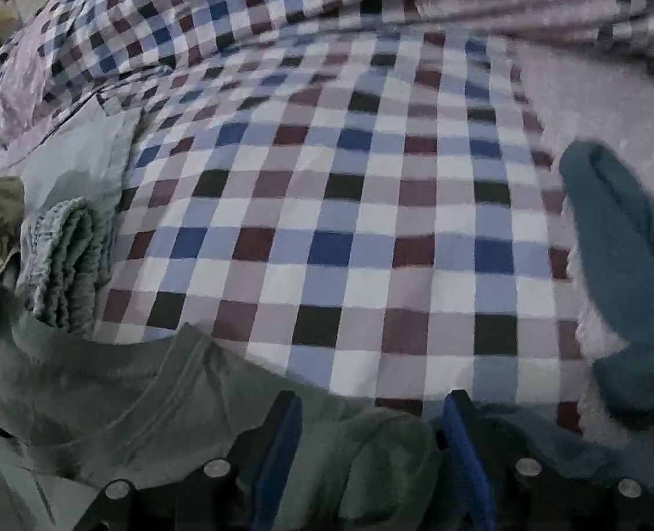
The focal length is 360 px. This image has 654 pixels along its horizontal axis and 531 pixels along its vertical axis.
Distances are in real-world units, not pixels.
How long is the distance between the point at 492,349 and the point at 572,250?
0.305ft

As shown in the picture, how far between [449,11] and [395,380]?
39.9cm

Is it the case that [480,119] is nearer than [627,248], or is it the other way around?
[627,248]

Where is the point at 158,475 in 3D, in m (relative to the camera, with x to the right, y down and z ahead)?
(-0.093, 0.106, 0.150)

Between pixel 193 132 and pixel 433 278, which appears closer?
pixel 433 278

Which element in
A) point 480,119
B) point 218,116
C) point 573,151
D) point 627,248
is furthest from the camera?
point 218,116

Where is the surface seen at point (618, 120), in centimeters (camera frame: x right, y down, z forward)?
(29.2, -16.5, 25.6)

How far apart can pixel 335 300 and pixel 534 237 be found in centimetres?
13.4

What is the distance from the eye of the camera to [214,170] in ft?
0.877

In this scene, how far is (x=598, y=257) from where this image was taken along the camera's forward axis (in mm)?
178

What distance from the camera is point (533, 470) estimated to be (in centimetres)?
6.2

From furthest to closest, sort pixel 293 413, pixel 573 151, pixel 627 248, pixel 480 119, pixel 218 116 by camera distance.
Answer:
pixel 218 116
pixel 480 119
pixel 573 151
pixel 627 248
pixel 293 413

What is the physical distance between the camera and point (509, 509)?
0.055m

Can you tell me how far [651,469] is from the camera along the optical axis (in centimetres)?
8.4

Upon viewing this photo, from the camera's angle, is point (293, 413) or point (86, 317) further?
point (86, 317)

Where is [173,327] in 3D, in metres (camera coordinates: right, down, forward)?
(-0.099, 0.037, 0.211)

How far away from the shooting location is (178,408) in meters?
0.173

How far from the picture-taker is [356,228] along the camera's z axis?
22.7cm

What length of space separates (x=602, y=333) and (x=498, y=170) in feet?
0.447

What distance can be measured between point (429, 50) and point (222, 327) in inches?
13.33

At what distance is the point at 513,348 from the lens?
0.563 ft

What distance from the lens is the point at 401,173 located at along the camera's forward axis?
9.67 inches

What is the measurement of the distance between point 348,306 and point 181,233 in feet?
0.443
